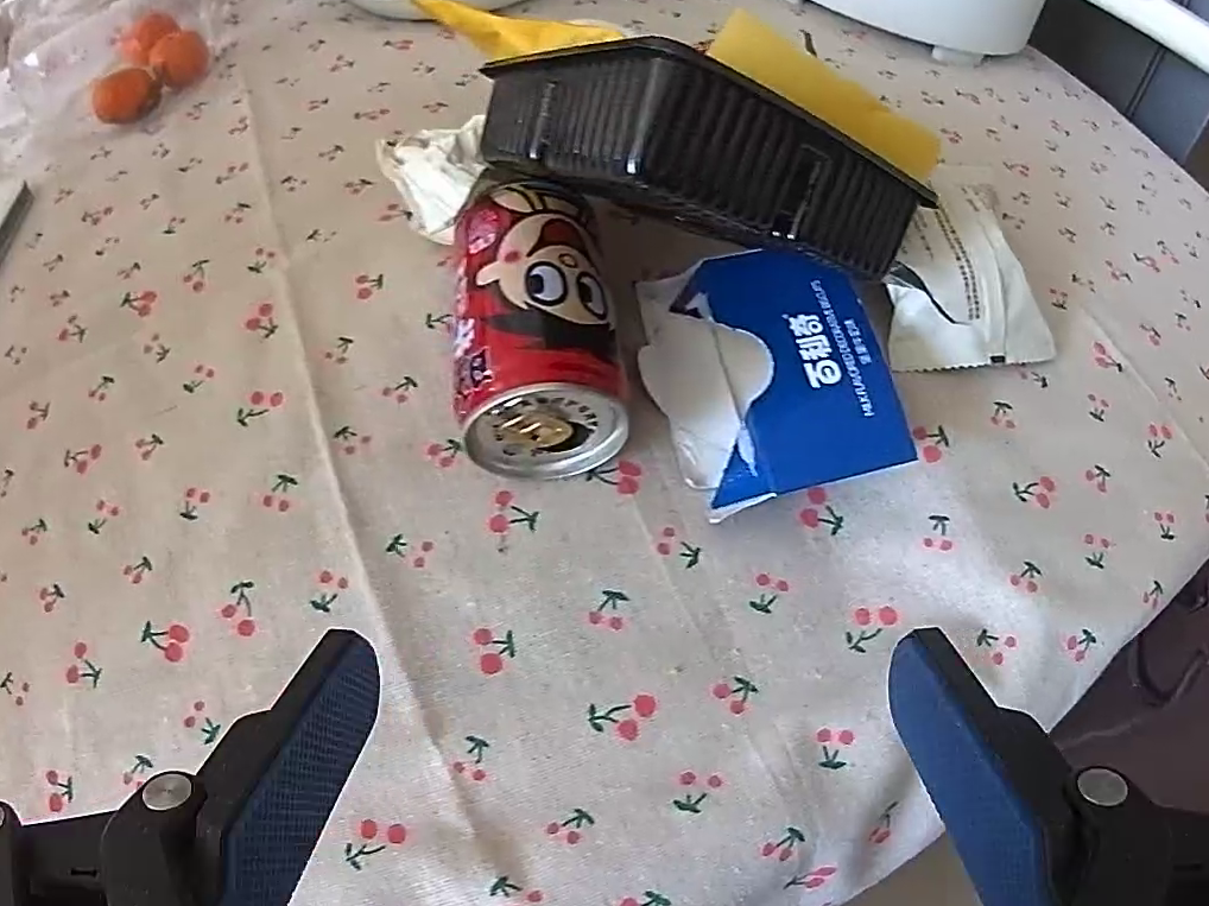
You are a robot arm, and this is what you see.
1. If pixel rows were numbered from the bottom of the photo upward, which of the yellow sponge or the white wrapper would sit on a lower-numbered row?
the white wrapper
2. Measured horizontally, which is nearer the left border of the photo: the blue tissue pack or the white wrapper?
the blue tissue pack
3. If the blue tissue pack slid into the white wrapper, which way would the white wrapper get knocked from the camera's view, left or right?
right
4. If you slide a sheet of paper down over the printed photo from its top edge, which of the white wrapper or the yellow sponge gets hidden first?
the yellow sponge
